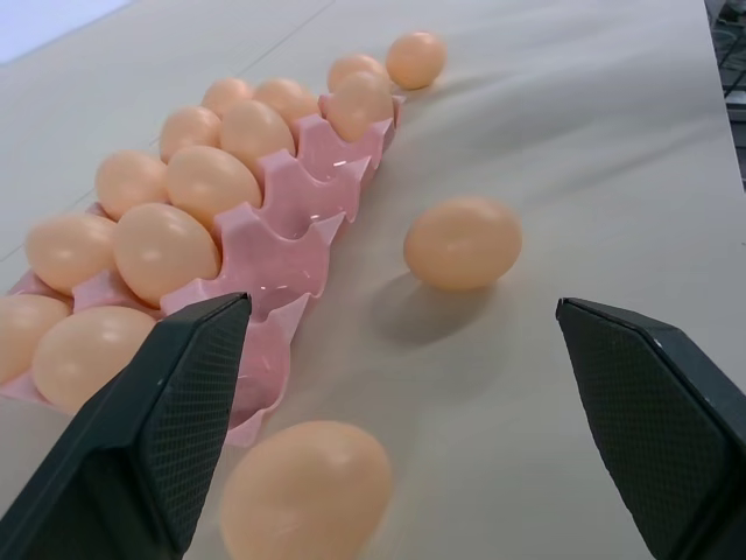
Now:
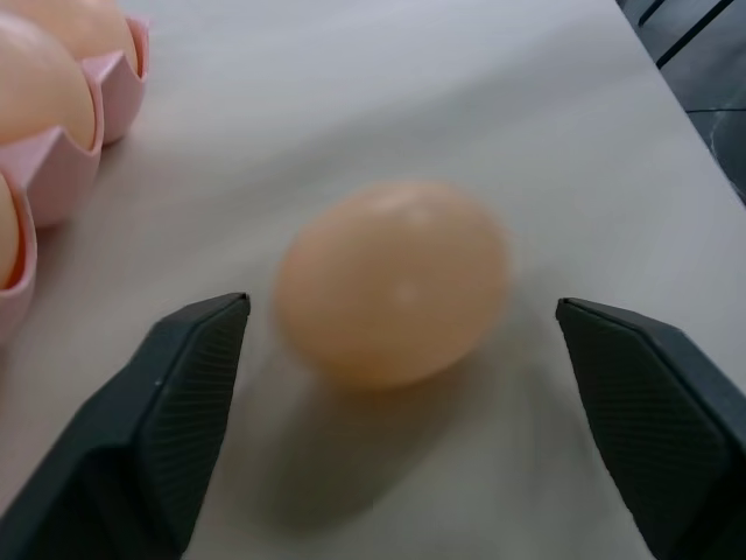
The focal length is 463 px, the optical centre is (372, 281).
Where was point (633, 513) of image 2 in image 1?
on the gripper
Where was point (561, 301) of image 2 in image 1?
on the gripper
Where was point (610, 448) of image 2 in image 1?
on the gripper
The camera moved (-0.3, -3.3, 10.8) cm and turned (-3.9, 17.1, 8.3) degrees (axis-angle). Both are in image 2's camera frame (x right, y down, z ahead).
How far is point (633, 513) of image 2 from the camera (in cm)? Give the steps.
In image 1: it moves with the camera, so can't triangulate
Estimated depth: about 7.4 cm
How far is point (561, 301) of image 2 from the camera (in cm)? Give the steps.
In image 1: it moves with the camera, so can't triangulate
Estimated depth: about 9.3 cm
